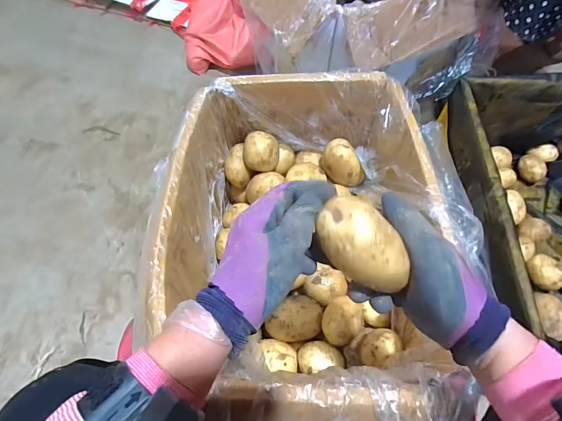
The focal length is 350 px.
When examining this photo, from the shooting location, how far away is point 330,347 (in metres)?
0.572

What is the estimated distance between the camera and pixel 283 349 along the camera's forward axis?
0.585 m

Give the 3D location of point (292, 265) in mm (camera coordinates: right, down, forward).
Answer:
(9, 42, 264)

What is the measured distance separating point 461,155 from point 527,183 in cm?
27.4

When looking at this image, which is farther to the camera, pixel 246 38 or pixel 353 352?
pixel 246 38

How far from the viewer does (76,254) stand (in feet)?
2.726

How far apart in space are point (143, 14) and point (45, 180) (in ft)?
2.399

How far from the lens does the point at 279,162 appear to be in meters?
0.691

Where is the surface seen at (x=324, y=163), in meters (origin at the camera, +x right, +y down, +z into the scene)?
(0.085, -0.090, 0.670)

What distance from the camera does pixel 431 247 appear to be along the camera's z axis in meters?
0.271

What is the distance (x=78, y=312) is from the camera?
76.2cm

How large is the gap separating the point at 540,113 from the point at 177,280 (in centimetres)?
90.4

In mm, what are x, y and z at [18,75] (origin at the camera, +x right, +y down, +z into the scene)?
(-922, -474, 1218)

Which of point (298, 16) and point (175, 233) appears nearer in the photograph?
point (175, 233)

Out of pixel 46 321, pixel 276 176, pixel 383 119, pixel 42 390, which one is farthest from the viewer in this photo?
pixel 46 321

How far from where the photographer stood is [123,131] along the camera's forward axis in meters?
1.007

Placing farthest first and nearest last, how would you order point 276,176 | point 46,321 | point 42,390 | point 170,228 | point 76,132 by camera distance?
point 76,132 → point 46,321 → point 276,176 → point 170,228 → point 42,390

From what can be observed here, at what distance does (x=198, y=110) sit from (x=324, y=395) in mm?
442

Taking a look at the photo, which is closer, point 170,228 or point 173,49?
point 170,228

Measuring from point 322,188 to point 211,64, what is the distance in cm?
96.4

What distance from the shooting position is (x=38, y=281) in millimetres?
798

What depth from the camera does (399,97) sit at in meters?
0.548

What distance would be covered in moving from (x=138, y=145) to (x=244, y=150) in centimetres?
45.7
